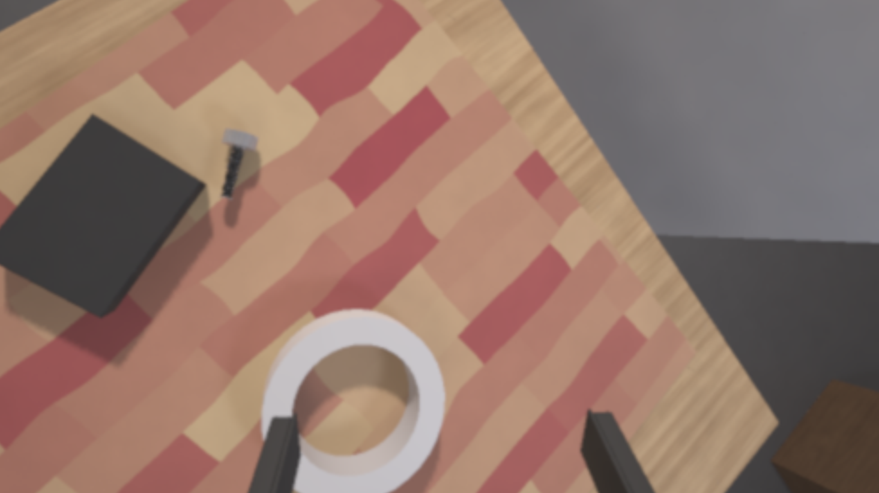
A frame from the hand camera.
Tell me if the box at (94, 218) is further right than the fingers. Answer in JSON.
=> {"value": false}
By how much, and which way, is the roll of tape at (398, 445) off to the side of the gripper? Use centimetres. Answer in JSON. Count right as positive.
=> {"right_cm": -1.3}
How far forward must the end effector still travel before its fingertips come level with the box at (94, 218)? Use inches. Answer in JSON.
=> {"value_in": 5.4}
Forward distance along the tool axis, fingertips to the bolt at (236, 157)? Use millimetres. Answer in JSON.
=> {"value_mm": 177}
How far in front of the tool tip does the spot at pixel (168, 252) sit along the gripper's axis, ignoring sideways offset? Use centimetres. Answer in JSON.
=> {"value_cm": 15.7}
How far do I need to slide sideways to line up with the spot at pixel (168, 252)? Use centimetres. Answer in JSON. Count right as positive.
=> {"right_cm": -14.5}
